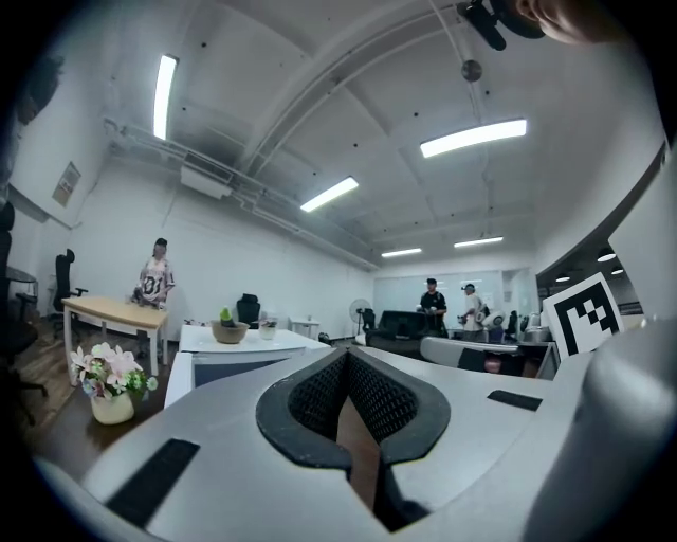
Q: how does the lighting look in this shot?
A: the room is lit by bright white ceiling lights, with dark corners around the edge of the fisheye view.
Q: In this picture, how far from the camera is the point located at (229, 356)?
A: Around 0.31 m.
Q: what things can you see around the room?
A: there's a vase of flowers, a wooden table, some white tables, office chairs, a fan, a few people and a black and white marker.
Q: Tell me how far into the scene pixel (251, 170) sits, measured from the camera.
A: Somewhere near 2.75 m.
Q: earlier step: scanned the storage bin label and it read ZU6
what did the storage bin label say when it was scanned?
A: the storage bin label read ZU6.
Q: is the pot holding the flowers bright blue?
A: no, it's a pale cream colour
